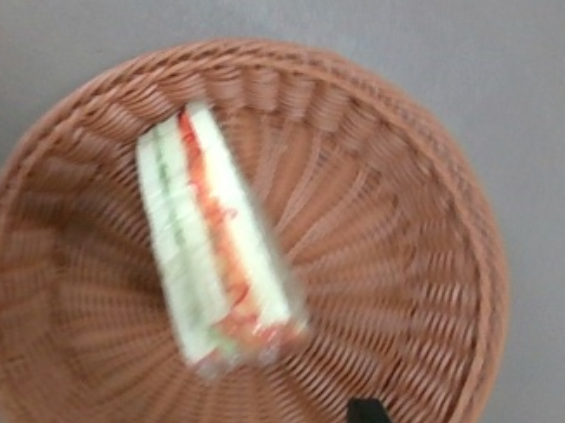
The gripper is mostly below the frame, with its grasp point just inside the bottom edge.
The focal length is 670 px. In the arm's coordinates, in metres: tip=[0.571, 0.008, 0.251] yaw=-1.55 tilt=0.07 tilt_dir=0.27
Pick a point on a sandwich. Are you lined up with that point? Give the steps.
Sandwich: pixel (214, 240)
Going straight down, the gripper lands at: (181, 278)
Gap right in the picture: about 0.015 m
Gap up in the picture: about 0.017 m
Picture right, in the arm's axes = (cos(yaw), sin(yaw)) = (cos(-1.55), sin(-1.55)) = (0.021, -1.000)
Picture up, in the arm's axes = (-sin(yaw), cos(yaw)) = (1.000, 0.021)
Move = gap right * picture right + gap up * picture up = 0.015 * (0.021, -1.000) + 0.017 * (1.000, 0.021) = (0.017, -0.015) m
Target = tip + move = (0.571, 0.008) + (0.017, -0.015) = (0.588, -0.007) m
Distance to move = sqrt(0.017^2 + (-0.015)^2) = 0.023 m
Lined up (within 0.02 m)? 0.023 >= 0.02, so no
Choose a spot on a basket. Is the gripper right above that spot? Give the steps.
Basket: pixel (373, 290)
Going straight down, the gripper lands at: (181, 278)
Gap right in the picture: about 0.110 m
Gap up in the picture: about -0.029 m
Picture right, in the arm's axes = (cos(yaw), sin(yaw)) = (cos(-1.55), sin(-1.55)) = (0.021, -1.000)
Picture up, in the arm's axes = (-sin(yaw), cos(yaw)) = (1.000, 0.021)
Move = gap right * picture right + gap up * picture up = 0.110 * (0.021, -1.000) + (-0.029) * (1.000, 0.021) = (-0.027, -0.111) m
Target = tip + move = (0.571, 0.008) + (-0.027, -0.111) = (0.544, -0.103) m
Distance to move = sqrt((-0.027)^2 + (-0.111)^2) = 0.114 m
Lined up (within 0.02 m)? 0.114 >= 0.02, so no
